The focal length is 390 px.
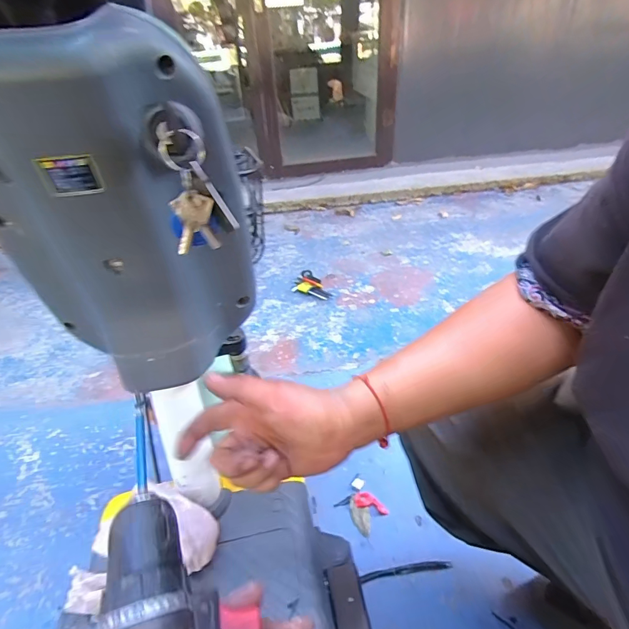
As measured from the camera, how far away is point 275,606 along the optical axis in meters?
0.387

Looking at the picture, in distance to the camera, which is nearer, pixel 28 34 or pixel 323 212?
pixel 28 34

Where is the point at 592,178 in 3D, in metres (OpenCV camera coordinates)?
(1.555, -0.761, 2.194)

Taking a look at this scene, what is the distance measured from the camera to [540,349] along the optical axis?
36.9cm

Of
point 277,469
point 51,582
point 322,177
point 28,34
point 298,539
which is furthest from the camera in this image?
point 322,177

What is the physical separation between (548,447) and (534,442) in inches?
0.51

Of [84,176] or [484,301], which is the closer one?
[84,176]

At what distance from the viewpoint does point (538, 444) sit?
16.60 inches

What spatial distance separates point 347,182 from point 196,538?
2203mm

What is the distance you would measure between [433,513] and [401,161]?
2241 millimetres

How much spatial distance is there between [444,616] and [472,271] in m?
1.155

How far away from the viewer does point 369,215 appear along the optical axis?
2086 mm

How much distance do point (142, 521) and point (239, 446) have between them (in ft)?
0.424

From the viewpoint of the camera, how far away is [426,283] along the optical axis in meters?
1.468

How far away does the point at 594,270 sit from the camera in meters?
0.302

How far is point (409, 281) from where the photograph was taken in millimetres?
1493

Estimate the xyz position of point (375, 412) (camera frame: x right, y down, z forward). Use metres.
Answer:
(0.055, 0.089, 0.356)

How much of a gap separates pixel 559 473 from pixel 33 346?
1432 millimetres

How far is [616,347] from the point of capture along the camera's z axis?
276 millimetres

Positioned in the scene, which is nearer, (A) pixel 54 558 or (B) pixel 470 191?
(A) pixel 54 558

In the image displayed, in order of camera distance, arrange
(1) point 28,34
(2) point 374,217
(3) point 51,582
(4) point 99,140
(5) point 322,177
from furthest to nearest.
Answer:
(5) point 322,177
(2) point 374,217
(3) point 51,582
(4) point 99,140
(1) point 28,34

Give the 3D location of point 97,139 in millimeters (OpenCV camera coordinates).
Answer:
(-135, -109, 245)

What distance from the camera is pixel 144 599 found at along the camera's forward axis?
208 millimetres
